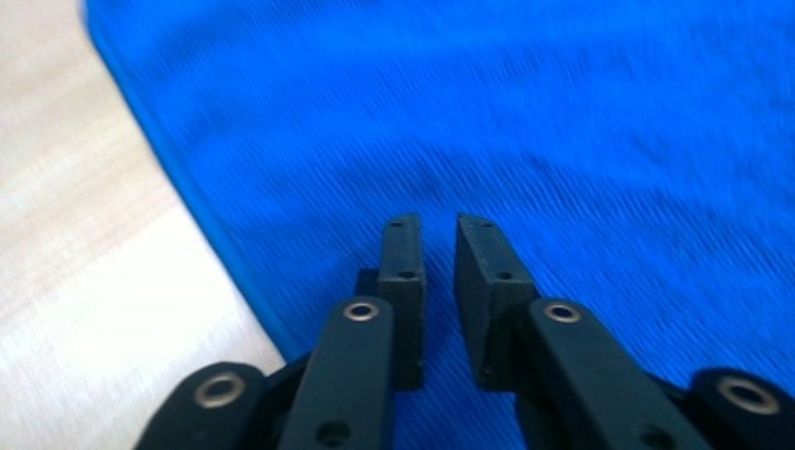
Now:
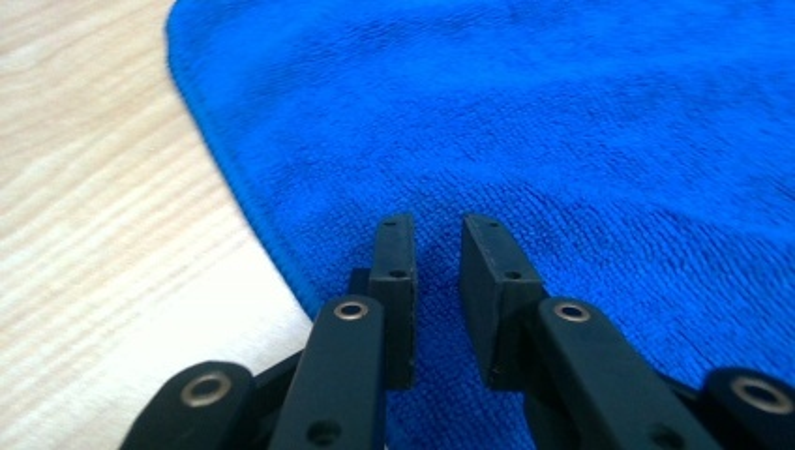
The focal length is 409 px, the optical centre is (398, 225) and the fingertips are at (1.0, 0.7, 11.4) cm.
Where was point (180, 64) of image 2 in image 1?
[96, 22]
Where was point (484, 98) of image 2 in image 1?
[395, 62]
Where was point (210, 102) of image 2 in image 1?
[129, 60]
